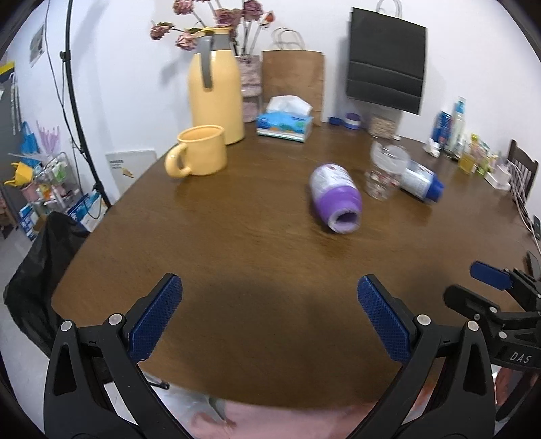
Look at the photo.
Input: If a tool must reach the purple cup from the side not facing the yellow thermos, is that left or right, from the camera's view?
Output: right
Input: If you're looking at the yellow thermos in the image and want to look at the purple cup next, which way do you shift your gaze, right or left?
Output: right
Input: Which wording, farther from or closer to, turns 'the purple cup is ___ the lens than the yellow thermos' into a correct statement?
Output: closer to
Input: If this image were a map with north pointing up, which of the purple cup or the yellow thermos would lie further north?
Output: the yellow thermos
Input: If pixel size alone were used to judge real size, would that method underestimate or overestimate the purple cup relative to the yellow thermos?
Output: overestimate
